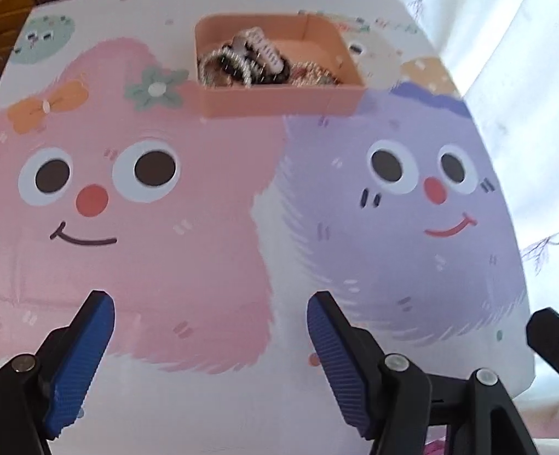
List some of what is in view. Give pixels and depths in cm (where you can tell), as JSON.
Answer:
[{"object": "small cartoon-printed table", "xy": [165, 432], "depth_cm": 23.8}, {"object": "pink open box", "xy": [278, 101], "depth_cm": 33.5}, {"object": "white floral curtain", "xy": [549, 21]}]

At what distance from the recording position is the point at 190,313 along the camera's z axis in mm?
276

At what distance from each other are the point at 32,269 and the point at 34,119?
0.611 ft

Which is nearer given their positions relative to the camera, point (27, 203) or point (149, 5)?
point (27, 203)

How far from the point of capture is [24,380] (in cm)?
5.8

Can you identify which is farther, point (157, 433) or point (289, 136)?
point (289, 136)

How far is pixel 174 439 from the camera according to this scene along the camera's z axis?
238 mm

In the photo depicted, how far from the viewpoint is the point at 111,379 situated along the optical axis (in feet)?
0.797

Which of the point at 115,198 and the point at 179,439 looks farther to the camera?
the point at 115,198

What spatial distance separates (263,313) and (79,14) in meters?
0.498

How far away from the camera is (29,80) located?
0.319 m

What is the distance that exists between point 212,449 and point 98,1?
2.015ft

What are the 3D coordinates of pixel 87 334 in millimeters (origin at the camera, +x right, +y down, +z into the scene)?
(-55, 33, 84)

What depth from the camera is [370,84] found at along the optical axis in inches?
15.89

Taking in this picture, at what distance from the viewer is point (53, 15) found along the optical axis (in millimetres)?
364

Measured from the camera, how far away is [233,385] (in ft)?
0.864

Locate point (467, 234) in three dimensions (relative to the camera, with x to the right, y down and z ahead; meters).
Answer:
(0.225, 0.013, 0.356)

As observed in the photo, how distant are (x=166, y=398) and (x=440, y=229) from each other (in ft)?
1.059
